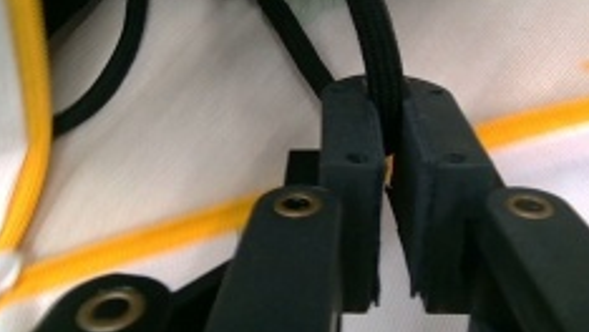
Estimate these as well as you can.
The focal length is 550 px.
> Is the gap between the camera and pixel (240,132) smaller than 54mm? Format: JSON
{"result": false}
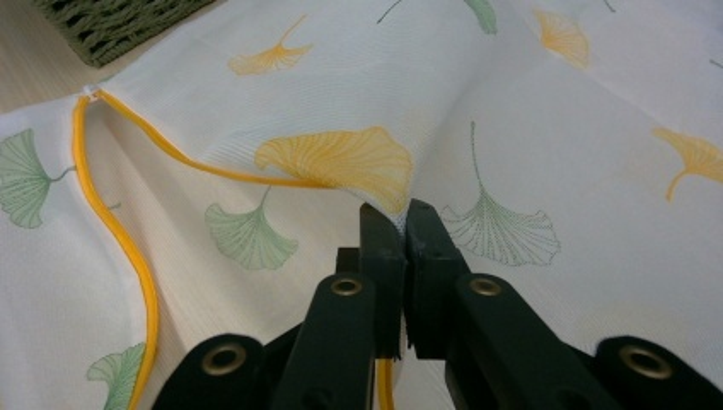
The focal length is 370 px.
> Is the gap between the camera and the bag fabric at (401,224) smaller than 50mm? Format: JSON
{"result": false}
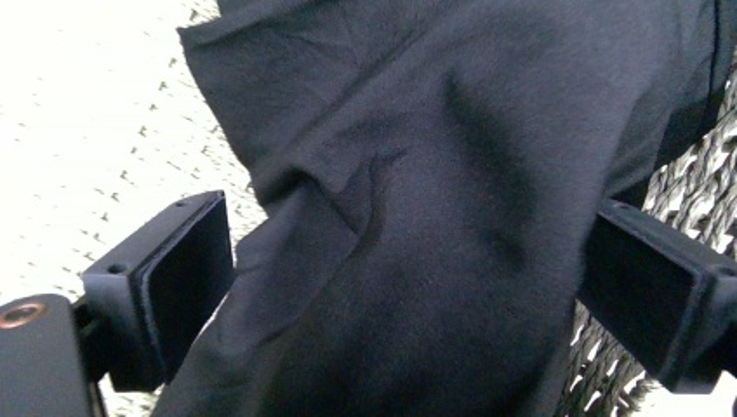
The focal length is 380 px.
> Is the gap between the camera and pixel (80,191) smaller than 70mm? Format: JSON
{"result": false}
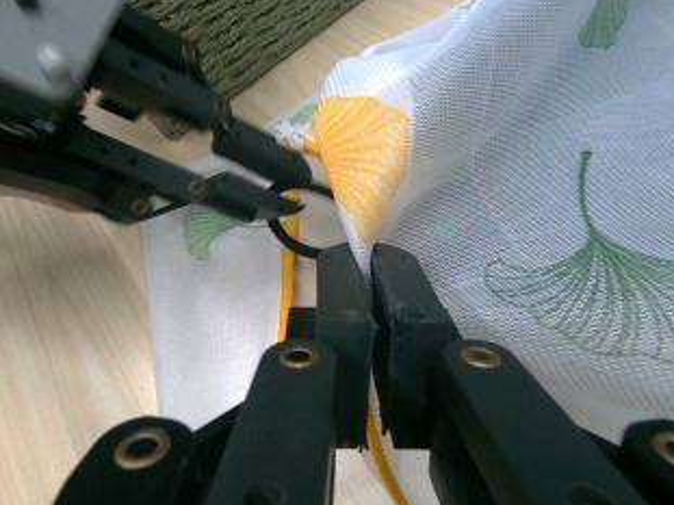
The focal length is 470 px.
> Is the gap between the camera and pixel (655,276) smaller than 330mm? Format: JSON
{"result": true}
